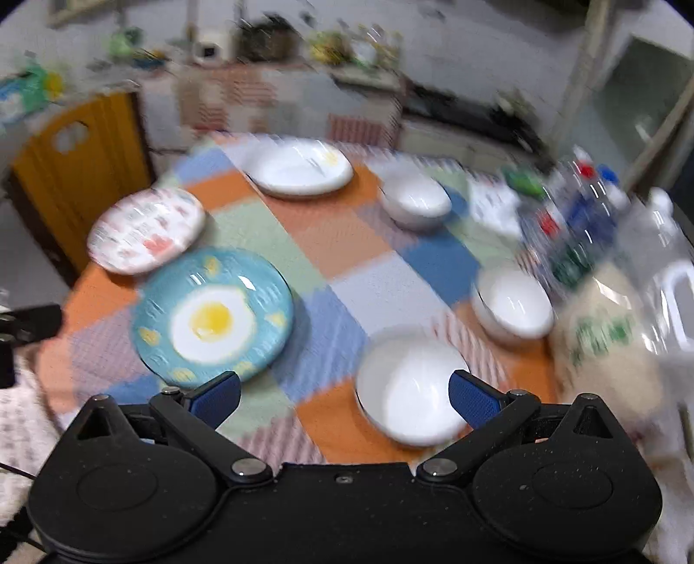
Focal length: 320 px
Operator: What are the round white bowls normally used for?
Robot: Holding or serving food.
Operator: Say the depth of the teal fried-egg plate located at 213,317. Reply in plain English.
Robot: The image puts the teal fried-egg plate located at 213,317 at a depth of 36.8 cm.
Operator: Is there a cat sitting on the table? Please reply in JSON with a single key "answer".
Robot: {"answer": "no"}
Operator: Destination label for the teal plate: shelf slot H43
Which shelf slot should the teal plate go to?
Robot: The teal plate should go to shelf slot H43.
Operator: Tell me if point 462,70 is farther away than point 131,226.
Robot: yes
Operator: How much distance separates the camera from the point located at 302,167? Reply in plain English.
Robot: From where the picture was taken, the point located at 302,167 is about 60.8 cm away.
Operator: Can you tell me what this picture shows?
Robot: A black two-fingered gripper reaches over a table with a colorful patchwork cloth, set with plates and white bowls, with plastic bottles off to the right.
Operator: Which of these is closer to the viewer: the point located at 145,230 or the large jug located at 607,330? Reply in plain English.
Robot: Of the point located at 145,230 and the large jug located at 607,330, the one in front from the camera's view is the large jug.
